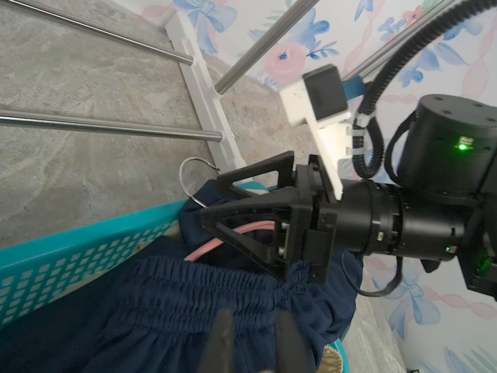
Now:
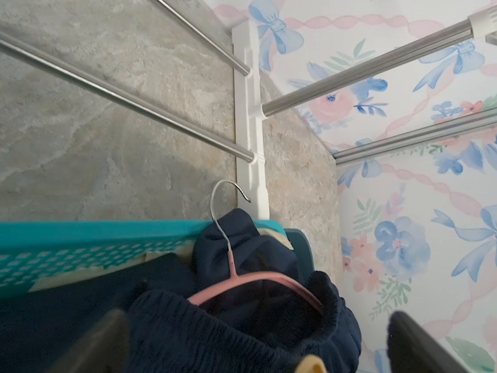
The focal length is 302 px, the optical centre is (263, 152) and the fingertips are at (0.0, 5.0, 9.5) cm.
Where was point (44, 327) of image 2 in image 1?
[66, 324]
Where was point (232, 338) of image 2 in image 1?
[222, 276]
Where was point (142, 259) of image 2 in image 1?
[137, 250]
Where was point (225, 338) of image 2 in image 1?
[215, 278]
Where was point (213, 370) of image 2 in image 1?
[212, 304]
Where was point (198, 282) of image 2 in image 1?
[189, 249]
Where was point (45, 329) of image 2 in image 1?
[68, 325]
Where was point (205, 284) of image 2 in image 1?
[195, 247]
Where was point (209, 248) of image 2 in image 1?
[190, 218]
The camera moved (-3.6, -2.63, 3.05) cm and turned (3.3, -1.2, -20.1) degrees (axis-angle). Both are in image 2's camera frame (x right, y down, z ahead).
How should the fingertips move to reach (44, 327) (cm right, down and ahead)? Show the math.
Same point in image 1: (66, 324)
Lens distortion: small
Corrected for the turn = (66, 324) rotated by (-3.3, 1.2, 20.1) degrees = (19, 265)
Disparity in y = 265 - 327 = -62 px
Pixels from centre = 265 - 152 = 113 px
Depth = (focal length * move down - pixels from centre * move ahead) / disparity = (302 * (-2.63) - 113 * 3.05) / (-62) = (-794.26 - 344.65) / (-62) = -1138.91 / (-62) = 18.4 cm
Right of the camera: about -13.4 cm
Down from the camera: about 10.0 cm
From the fingertips = (right, down, depth) - fingertips = (-13.4, 10.0, 18.4) - (0.0, 5.0, 9.5) = (-13.4, 5.0, 8.9) cm
Between the fingers? no
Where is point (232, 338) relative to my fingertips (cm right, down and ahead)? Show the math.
Same point in image 1: (222, 276)
Lens distortion: small
Corrected for the turn = (222, 276) rotated by (-3.3, 1.2, 20.1) degrees = (183, 275)
Disparity in y = 275 - 338 = -63 px
Pixels from centre = 275 - 152 = 123 px
Depth = (focal length * move down - pixels from centre * move ahead) / disparity = (302 * (-2.63) - 123 * 3.05) / (-63) = (-794.26 - 375.15) / (-63) = -1169.41 / (-63) = 18.6 cm
Right of the camera: about -1.9 cm
Down from the camera: about 10.7 cm
From the fingertips = (right, down, depth) - fingertips = (-1.9, 10.7, 18.6) - (0.0, 5.0, 9.5) = (-1.9, 5.7, 9.1) cm
Between the fingers? no
